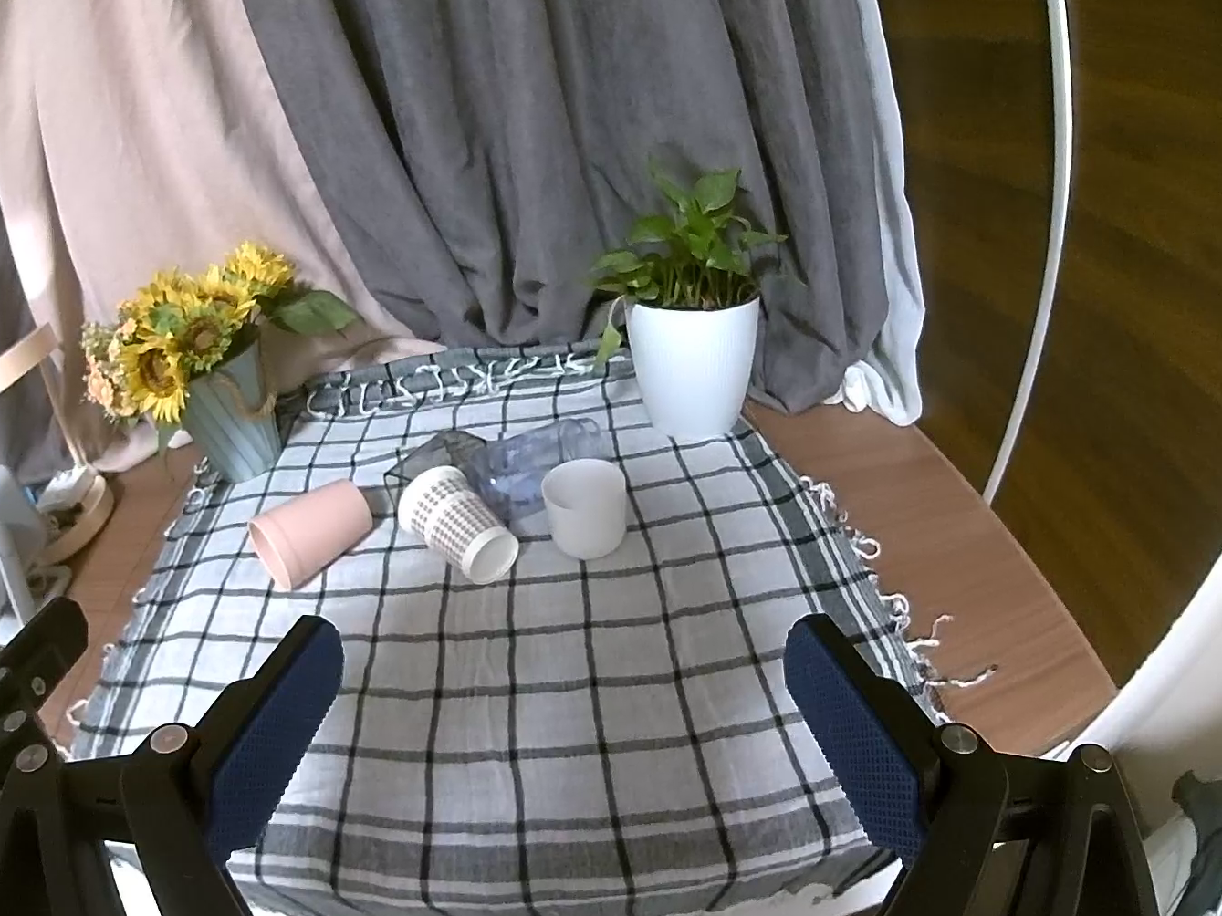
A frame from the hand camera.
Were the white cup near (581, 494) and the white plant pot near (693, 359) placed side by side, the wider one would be the white plant pot.
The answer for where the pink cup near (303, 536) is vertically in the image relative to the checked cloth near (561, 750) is up.
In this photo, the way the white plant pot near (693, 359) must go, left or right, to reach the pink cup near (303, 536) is left.
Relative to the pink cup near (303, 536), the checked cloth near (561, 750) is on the right in the image.
